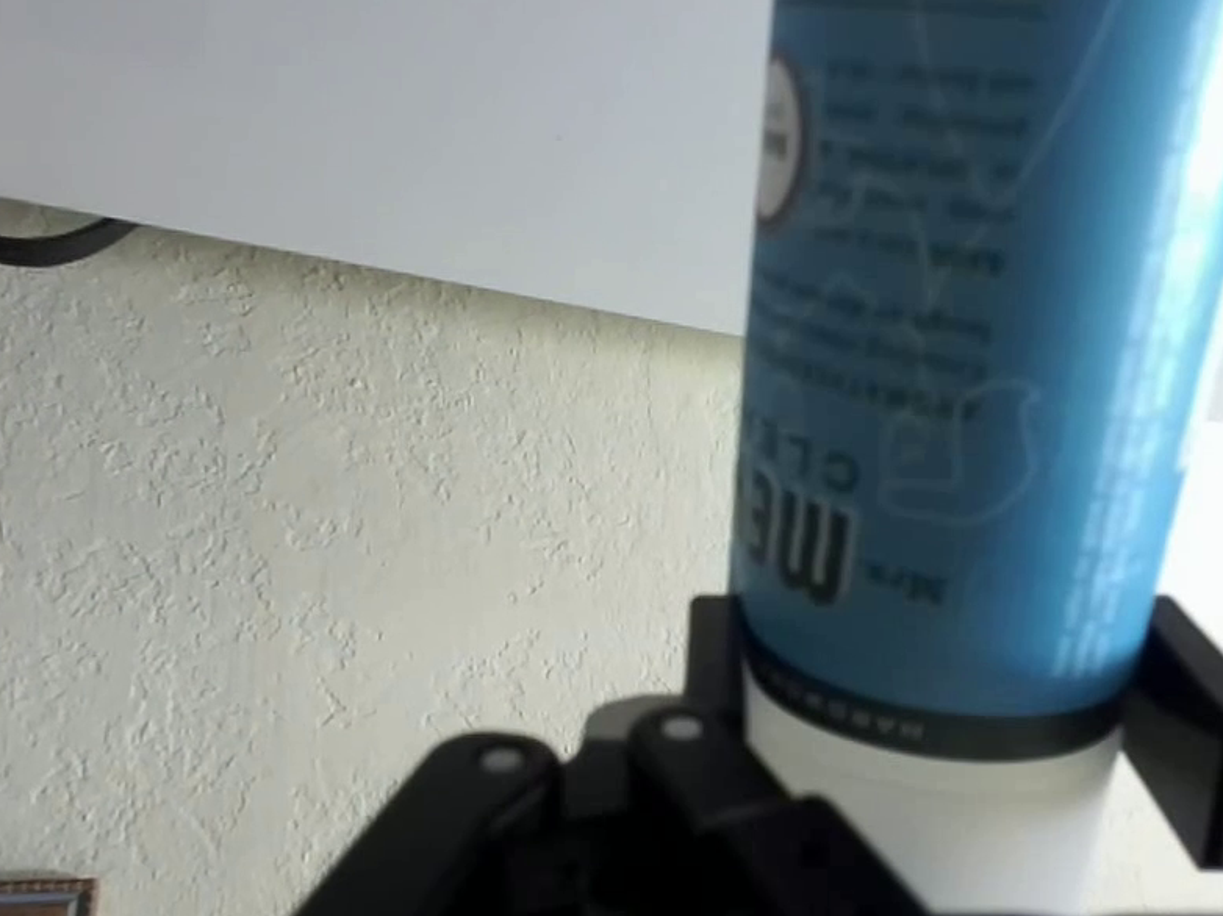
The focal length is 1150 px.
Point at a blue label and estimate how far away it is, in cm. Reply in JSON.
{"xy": [1025, 111], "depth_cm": 10.8}
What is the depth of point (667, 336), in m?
0.537
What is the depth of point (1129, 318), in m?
0.115
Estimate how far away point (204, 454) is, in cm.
43.6
